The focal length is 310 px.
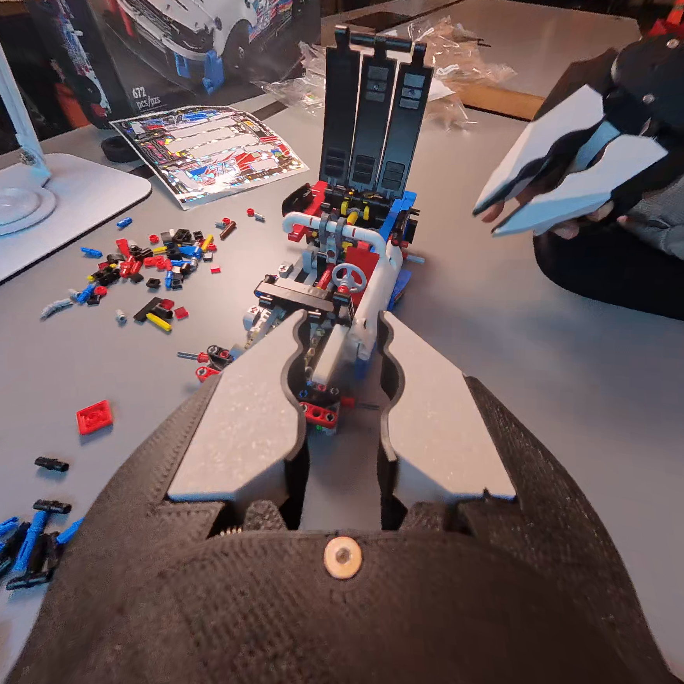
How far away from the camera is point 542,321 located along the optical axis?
0.259 metres

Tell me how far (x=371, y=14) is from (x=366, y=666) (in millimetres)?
1258

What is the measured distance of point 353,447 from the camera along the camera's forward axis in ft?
0.625

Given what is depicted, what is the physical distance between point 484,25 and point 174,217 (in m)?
1.074

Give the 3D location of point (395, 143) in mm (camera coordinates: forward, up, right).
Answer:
(241, 152, 41)

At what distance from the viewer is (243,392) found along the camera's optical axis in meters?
0.088

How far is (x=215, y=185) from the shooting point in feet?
1.139

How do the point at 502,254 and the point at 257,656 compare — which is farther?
the point at 502,254

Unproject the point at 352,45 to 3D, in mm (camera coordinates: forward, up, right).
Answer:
(210, 198, 7)

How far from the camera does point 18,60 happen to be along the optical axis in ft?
4.644

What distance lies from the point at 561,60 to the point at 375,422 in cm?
90.4

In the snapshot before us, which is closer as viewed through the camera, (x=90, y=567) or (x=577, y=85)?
(x=90, y=567)

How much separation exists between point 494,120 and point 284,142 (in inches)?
14.46

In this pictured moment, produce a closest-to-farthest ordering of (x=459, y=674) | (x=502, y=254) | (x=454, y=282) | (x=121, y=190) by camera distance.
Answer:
(x=459, y=674)
(x=454, y=282)
(x=502, y=254)
(x=121, y=190)

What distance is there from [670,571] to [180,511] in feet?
0.780

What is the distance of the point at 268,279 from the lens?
19.9 centimetres

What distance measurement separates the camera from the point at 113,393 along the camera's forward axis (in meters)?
0.204

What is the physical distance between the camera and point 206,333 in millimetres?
237

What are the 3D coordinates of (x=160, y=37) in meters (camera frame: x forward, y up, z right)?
(0.398, 0.382, -0.228)

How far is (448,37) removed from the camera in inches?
20.75

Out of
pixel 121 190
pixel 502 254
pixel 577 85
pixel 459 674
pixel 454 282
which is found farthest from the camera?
pixel 121 190

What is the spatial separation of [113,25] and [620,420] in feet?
2.061

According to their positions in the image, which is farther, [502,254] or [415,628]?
[502,254]
